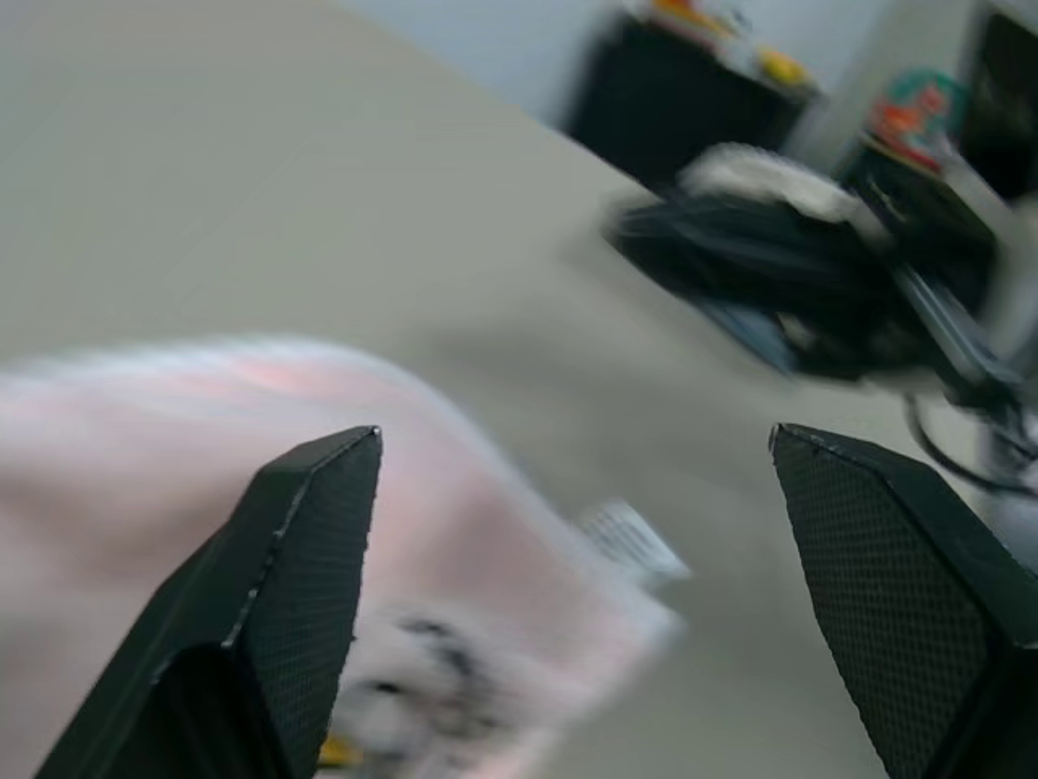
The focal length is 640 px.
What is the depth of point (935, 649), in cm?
6.4
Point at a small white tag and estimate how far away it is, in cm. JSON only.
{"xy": [618, 531], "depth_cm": 23.3}
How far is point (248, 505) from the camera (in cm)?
7.0
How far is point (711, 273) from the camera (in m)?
0.172
